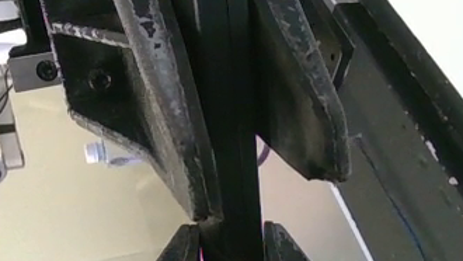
Distance from the claw tips to the bar seen at 229,90 is estimated at 2.4 inches.
